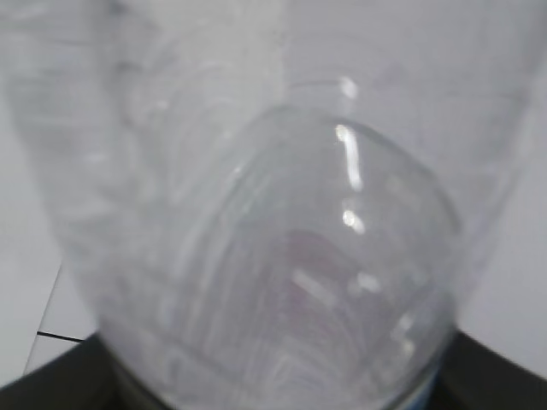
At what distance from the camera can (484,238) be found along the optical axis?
1.268 ft

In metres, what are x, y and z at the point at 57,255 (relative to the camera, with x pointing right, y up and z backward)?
(-0.286, -0.088, -0.554)

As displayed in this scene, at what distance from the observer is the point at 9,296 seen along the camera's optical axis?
0.48 m

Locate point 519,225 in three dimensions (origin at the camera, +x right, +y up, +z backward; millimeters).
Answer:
(221, -33, -383)

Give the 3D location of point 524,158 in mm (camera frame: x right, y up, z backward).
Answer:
(235, 29, -400)

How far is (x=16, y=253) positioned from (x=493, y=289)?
498 millimetres

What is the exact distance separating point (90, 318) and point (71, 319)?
0.02 meters

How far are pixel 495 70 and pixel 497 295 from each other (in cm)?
22.1

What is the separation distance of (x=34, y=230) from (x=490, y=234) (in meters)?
0.50

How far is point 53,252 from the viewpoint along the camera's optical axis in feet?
1.78

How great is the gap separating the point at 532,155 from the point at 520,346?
0.17m

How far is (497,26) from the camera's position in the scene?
43.2cm

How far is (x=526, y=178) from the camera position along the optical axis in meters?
0.40

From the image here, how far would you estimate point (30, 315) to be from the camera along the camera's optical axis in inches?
20.16

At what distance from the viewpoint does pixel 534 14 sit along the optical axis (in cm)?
43.1

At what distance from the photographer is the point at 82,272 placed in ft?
1.80

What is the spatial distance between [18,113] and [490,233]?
500mm

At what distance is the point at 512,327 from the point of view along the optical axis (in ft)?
1.18
